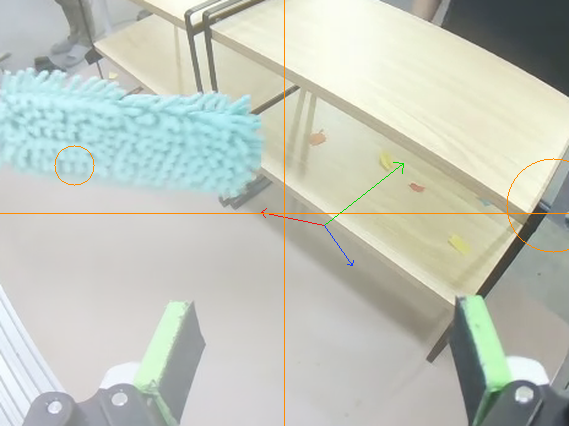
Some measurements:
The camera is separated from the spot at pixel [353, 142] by 61.9 centimetres.
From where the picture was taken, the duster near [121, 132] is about 40.1 centimetres away.
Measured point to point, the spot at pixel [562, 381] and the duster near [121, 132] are 143.8 centimetres apart.
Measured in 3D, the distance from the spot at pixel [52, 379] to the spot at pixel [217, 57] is 65.1 centimetres.
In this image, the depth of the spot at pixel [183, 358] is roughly 12.3 centimetres.
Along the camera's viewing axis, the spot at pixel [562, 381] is 116.2 centimetres out.
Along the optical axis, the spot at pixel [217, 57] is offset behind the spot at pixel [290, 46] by 29.6 centimetres.
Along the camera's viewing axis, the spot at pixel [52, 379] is 68.6 centimetres out.
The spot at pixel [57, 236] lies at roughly 71.3 centimetres from the camera.
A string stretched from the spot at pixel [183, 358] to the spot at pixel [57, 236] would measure 69.6 centimetres.
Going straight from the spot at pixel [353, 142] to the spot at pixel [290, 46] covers 20.8 centimetres.
